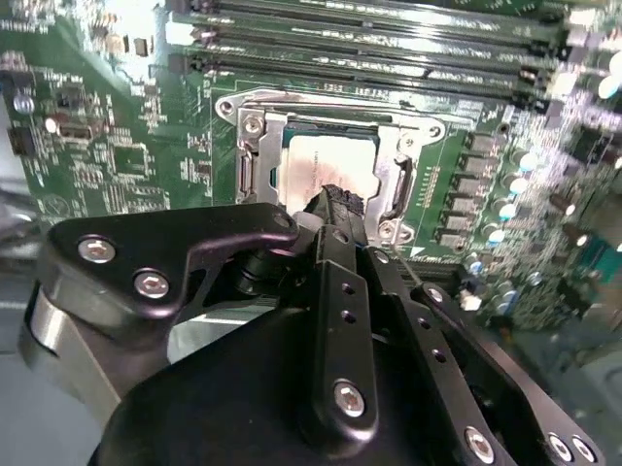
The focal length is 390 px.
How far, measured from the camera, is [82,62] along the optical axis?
0.158 meters

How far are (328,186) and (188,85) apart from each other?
0.074 meters

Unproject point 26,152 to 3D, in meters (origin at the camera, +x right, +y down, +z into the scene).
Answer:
(-0.129, -0.036, 0.174)

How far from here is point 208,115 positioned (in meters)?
0.170

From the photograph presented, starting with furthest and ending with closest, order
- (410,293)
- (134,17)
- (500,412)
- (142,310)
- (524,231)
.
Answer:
(524,231) > (134,17) > (410,293) > (500,412) > (142,310)

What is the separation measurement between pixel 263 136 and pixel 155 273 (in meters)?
0.110

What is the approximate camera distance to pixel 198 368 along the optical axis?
63 mm

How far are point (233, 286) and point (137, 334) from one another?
42mm

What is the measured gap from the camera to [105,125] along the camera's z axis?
17.2 cm

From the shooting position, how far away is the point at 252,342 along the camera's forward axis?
73 millimetres

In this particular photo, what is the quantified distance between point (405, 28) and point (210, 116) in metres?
0.089

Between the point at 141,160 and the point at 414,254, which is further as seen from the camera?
the point at 414,254

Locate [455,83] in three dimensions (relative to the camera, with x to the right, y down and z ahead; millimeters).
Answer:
(62, -63, 163)

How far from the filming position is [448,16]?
15.0 centimetres

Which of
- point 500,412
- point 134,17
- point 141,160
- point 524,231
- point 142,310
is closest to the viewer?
point 142,310

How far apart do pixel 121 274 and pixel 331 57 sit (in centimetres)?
12.7

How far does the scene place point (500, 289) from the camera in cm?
22.4

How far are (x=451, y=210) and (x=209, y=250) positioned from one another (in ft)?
0.467

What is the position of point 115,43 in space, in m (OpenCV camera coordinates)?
(-0.078, -0.076, 0.154)

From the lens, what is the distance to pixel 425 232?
0.204 m

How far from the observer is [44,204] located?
19.2cm

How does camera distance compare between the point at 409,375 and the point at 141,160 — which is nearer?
the point at 409,375

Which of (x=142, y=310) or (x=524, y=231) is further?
(x=524, y=231)
